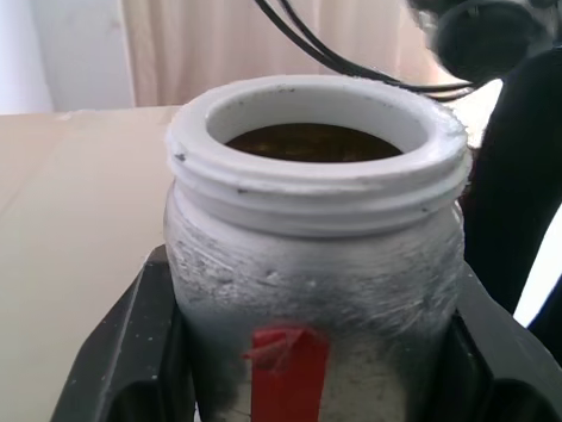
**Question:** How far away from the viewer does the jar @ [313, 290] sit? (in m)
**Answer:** About 0.056 metres

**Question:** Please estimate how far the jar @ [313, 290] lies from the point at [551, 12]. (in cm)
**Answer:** About 31.3 centimetres

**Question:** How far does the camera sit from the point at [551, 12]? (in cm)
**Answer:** About 29.3 centimetres

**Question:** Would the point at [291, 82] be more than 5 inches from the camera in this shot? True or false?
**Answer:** False

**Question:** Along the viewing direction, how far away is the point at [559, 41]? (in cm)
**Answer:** About 30.9 centimetres

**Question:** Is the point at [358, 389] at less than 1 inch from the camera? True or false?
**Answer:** False

